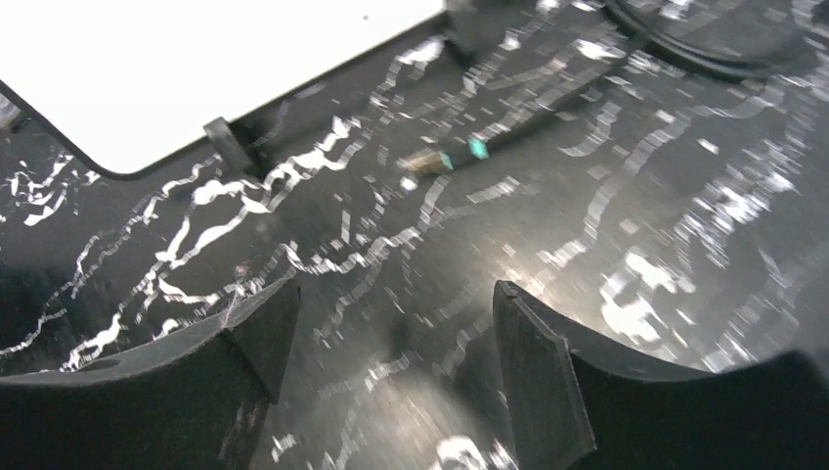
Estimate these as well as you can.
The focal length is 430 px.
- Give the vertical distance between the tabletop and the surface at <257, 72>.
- About 3.9 cm.
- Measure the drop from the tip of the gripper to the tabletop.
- About 8.6 cm.
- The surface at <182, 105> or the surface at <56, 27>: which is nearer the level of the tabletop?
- The surface at <182, 105>.
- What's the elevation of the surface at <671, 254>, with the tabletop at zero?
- About 0.0 cm.
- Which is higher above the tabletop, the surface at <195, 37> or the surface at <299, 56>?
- The surface at <195, 37>.
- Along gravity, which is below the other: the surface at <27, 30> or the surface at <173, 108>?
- The surface at <173, 108>.
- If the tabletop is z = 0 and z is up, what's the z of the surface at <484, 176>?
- About 0.0 cm.
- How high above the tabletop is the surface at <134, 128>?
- About 4.3 cm.
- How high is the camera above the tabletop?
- About 23.3 cm.
